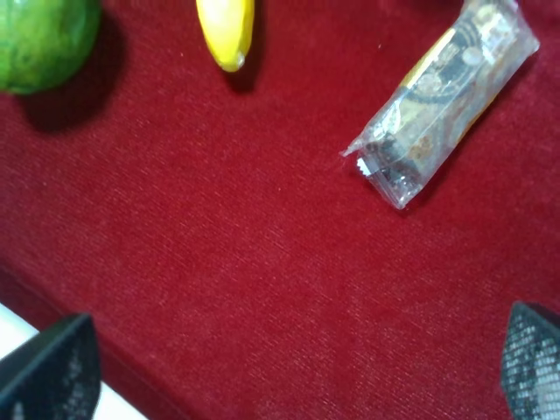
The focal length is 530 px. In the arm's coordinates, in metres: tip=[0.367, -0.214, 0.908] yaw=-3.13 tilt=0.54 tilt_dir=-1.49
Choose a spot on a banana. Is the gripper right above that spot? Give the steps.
Banana: at (226, 19)
Going straight down, the gripper lands at: (299, 314)
Error right in the picture ≈ -0.039 m
Error up in the picture ≈ 0.166 m
Picture right, in the arm's axes = (cos(yaw), sin(yaw)) = (cos(-3.13), sin(-3.13)) = (-1.000, -0.012)
Picture up, in the arm's axes = (-sin(yaw), cos(yaw)) = (0.012, -1.000)
Move = error right × picture right + error up × picture up = -0.039 × (-1.000, -0.012) + 0.166 × (0.012, -1.000) = (0.041, -0.166) m
New position = tip + move = (0.367, -0.214) + (0.041, -0.166) = (0.408, -0.380) m
Length of the move = √(0.041² + (-0.166)²) = 0.171 m
Lined up (within 0.02 m)? 0.171 ≥ 0.02, so no
